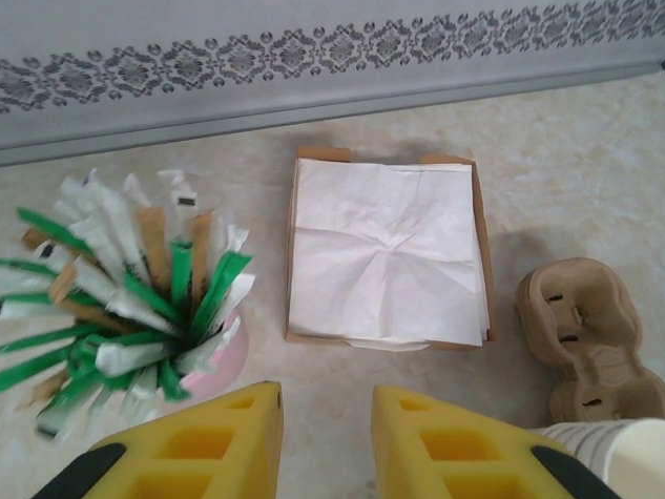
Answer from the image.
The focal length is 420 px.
Please determine how far apart the surface at (321, 183) and the surface at (449, 240) are. Answer in cm. Format: JSON
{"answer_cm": 15.1}
How far apart are the surface at (460, 16) and the surface at (298, 459) in real space, point to point (cm)? Format: JSON
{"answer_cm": 52.6}
need distance the surface at (600, 289) to the surface at (590, 459)
Answer in cm. Format: JSON
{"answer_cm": 22.9}
Has the surface at (649, 367) got more than 100 cm of space between it and the camera? Format: JSON
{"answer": false}
What is the distance between the camera and the surface at (460, 16) (cm)? Format: JSON
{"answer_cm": 49.4}
is the surface at (449, 240) further away than 66 cm from cam
Format: JSON
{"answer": false}
Which of the surface at (298, 459) or the surface at (321, 183) is the shorter distance from the camera? Format: JSON
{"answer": "surface at (298, 459)"}
Give the depth of the surface at (600, 289) relative to the camera. Answer in cm. Format: JSON
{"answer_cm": 43.0}
